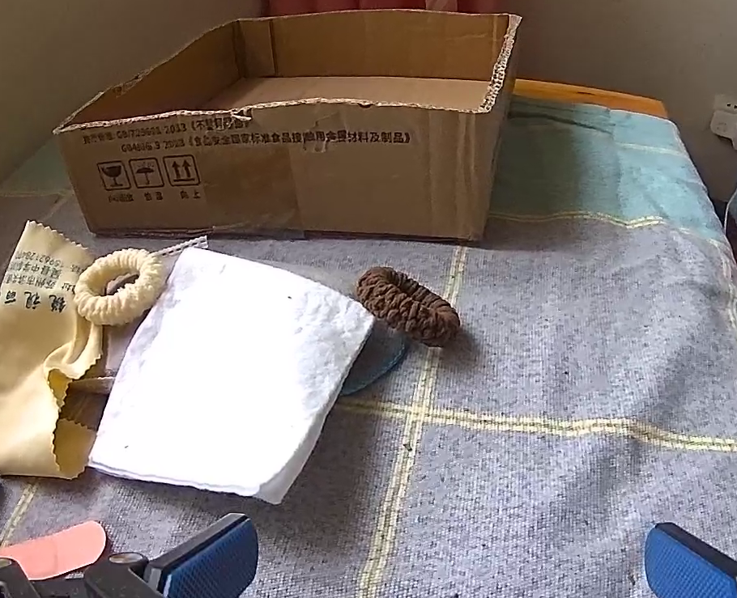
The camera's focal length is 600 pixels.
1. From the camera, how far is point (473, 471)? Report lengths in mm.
210mm.
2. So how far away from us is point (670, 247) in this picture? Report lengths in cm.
Maybe 29.6cm.
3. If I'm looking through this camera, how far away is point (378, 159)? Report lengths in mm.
Somewhere near 290mm.
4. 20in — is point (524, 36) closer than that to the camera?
no
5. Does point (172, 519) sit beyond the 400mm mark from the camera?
no
